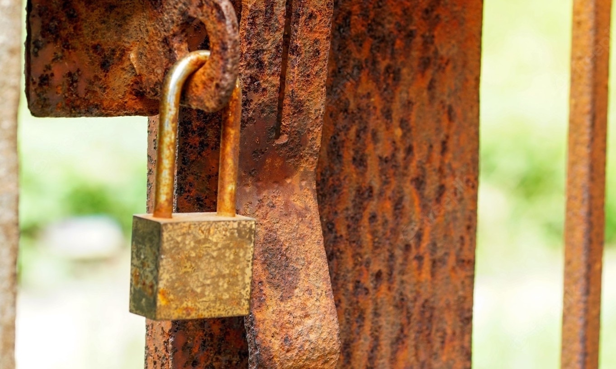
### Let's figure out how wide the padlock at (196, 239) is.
approximately 4cm

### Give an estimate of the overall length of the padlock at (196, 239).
approximately 8cm

